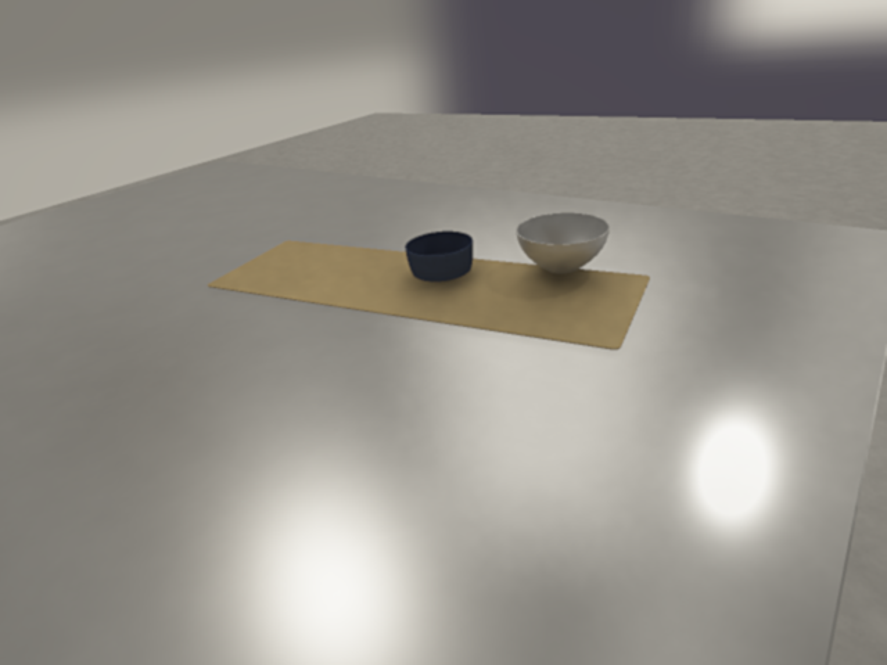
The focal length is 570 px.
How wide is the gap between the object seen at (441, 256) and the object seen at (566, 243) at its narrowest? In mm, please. 67
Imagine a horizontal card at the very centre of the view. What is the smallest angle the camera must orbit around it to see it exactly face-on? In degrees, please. 60
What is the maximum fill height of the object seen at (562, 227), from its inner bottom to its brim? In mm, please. 59
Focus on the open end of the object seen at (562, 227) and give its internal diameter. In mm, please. 128
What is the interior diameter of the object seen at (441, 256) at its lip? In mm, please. 99
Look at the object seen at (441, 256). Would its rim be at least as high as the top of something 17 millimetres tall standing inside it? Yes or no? Yes
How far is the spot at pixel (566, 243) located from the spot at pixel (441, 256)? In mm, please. 202
